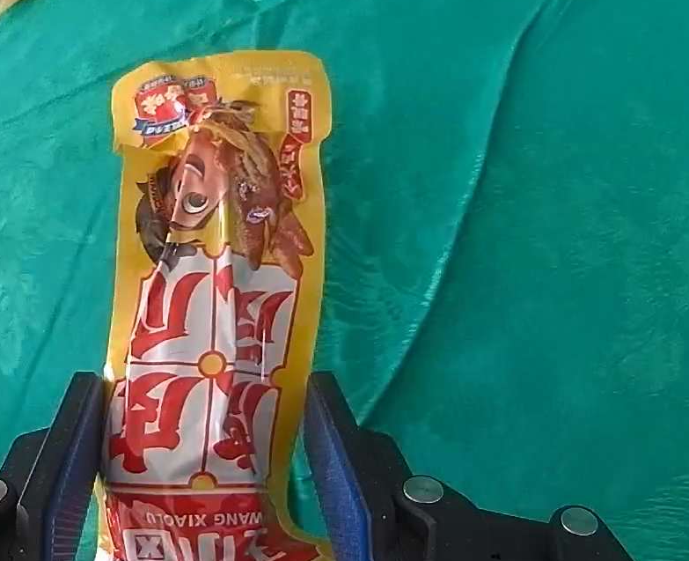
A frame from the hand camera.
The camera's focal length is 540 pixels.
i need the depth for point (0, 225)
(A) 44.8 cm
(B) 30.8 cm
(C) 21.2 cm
(C)
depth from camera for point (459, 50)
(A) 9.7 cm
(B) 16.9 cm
(B)
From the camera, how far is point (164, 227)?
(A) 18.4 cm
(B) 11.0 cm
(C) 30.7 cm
(B)
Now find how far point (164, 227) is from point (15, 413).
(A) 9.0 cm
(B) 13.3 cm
(B)
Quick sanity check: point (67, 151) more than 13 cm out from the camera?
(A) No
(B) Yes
(B)
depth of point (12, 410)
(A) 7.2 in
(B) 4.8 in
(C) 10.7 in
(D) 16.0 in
(A)
